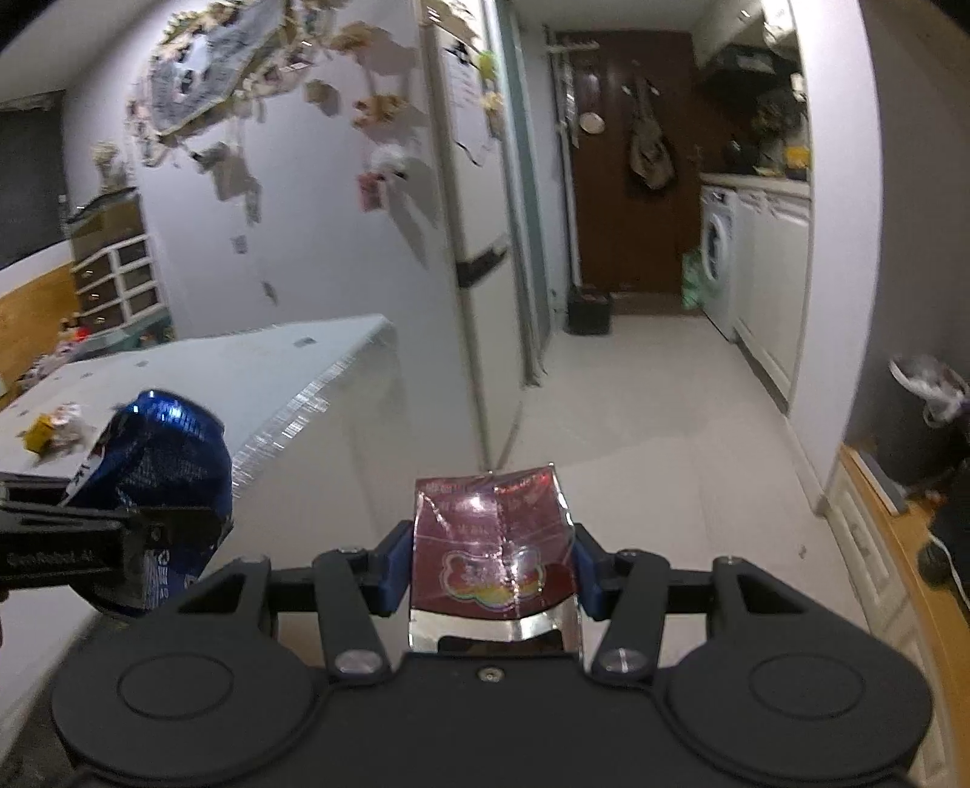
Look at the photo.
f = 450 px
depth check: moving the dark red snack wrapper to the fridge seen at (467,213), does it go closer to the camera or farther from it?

farther

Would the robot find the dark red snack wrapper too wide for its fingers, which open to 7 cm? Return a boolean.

False

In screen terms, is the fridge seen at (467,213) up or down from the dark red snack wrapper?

up

